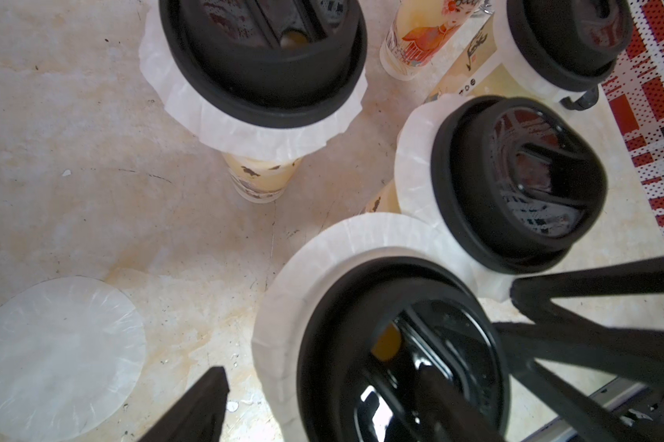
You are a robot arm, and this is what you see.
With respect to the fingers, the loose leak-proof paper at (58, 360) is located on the left.
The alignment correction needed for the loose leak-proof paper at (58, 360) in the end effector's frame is 0.212 metres to the left and 0.097 metres down.
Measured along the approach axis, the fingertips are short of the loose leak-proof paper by 0.085 metres.
